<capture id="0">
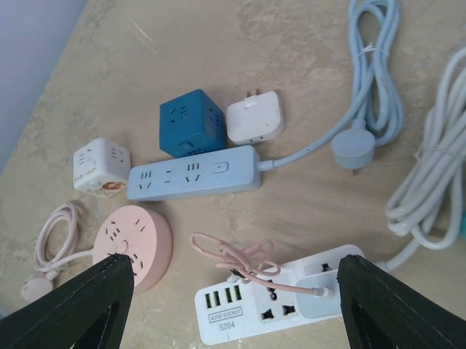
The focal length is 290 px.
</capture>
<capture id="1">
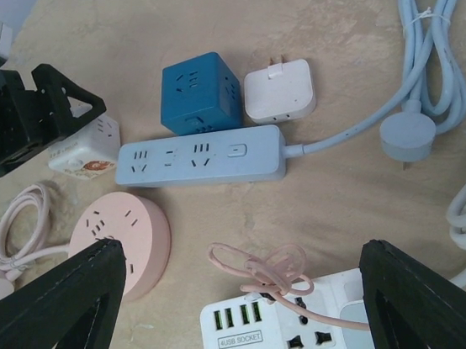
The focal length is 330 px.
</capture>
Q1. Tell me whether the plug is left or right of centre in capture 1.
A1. right

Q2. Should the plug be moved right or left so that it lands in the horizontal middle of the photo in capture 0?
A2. left

